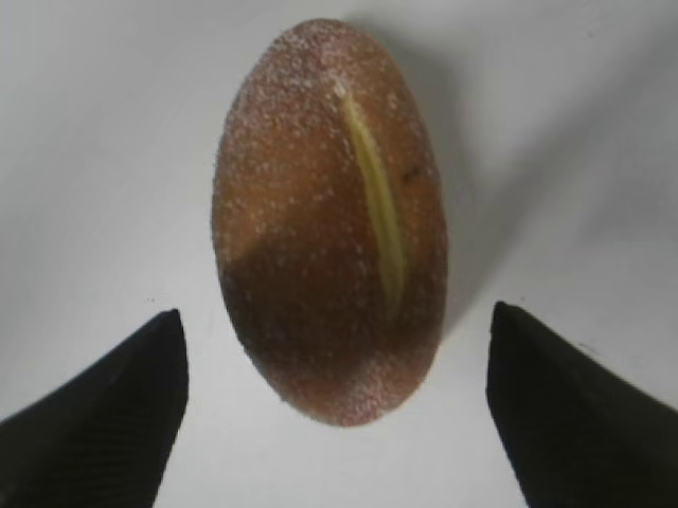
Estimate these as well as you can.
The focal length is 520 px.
The estimated depth of the bread from the camera is 4.7 in.
According to the wrist camera, the bread sits relative to the claw's center line at 1.1 in up.
